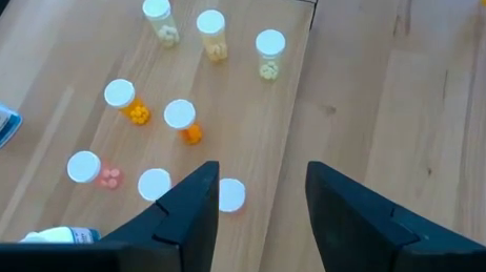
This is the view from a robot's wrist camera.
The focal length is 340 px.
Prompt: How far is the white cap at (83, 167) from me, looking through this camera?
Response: Its depth is about 28.7 cm.

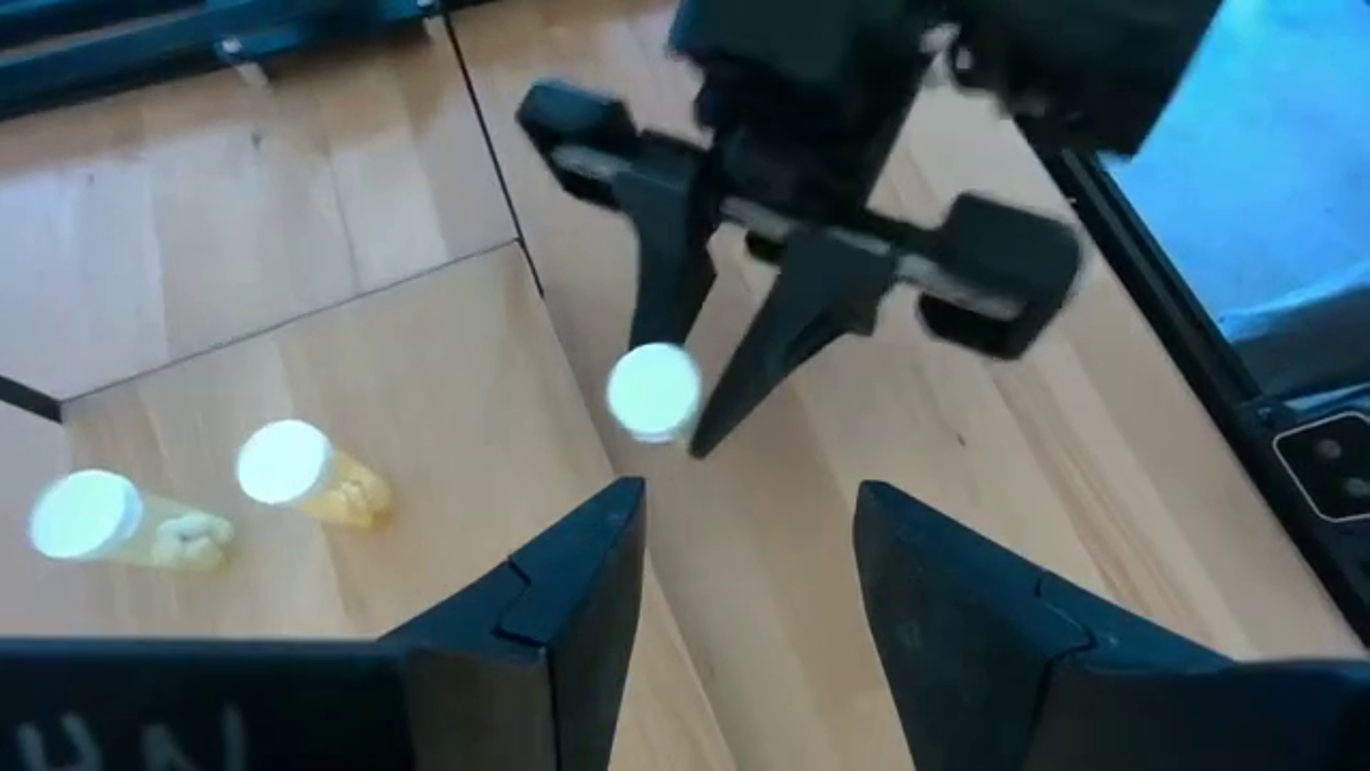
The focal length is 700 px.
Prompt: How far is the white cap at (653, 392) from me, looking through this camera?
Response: Its depth is about 19.8 cm.

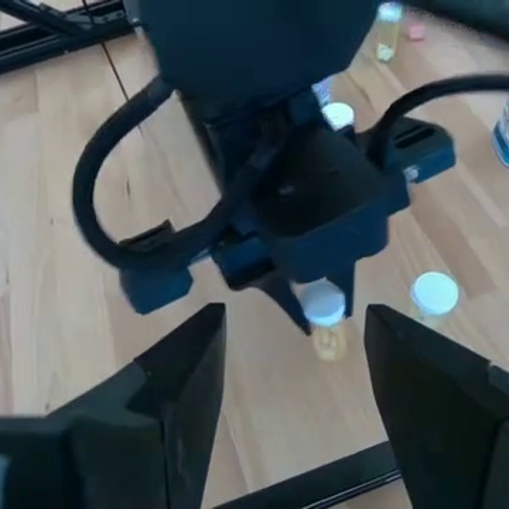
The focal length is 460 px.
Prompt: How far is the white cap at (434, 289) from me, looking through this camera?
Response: Its depth is about 28.3 cm.

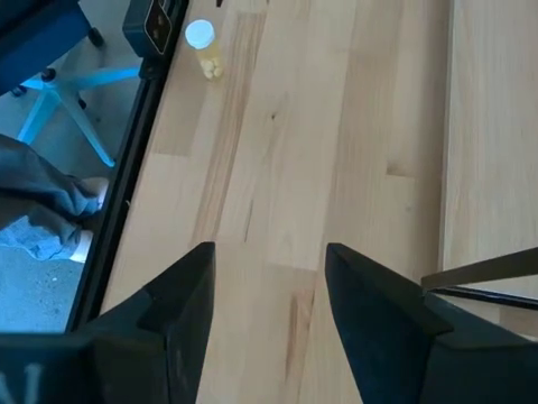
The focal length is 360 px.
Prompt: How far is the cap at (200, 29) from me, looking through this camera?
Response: Its depth is about 33.3 cm.

